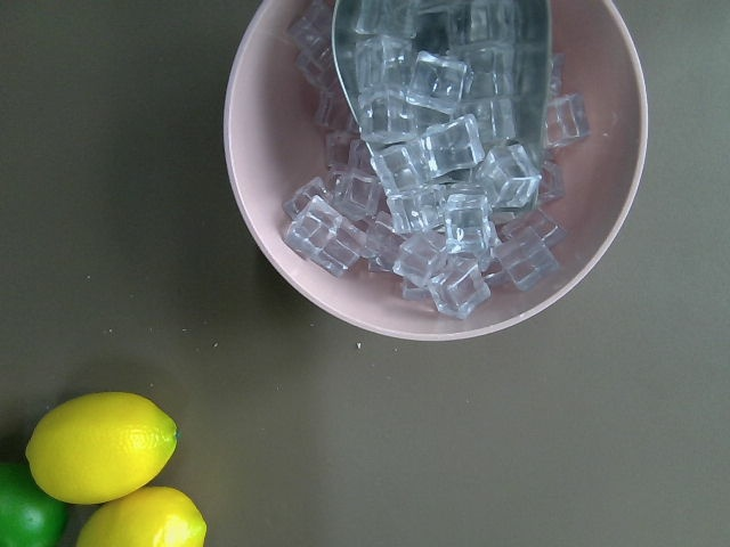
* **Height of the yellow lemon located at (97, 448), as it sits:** 6.3 cm.
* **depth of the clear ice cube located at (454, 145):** 25.7 cm.
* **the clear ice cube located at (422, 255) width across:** 2.4 cm.
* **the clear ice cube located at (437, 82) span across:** 2.5 cm.
